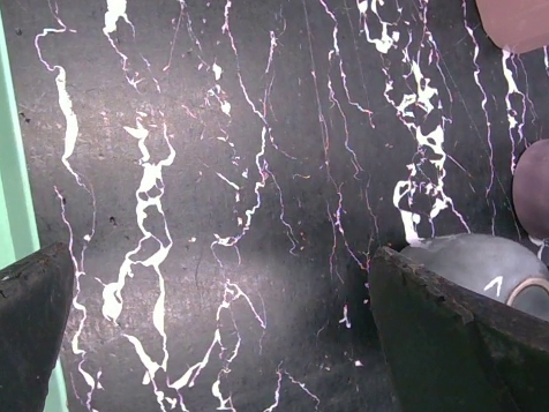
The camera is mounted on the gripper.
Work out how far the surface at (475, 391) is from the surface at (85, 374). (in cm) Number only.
22.8

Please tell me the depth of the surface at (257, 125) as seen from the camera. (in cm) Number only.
31.1

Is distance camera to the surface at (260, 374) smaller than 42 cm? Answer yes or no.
yes

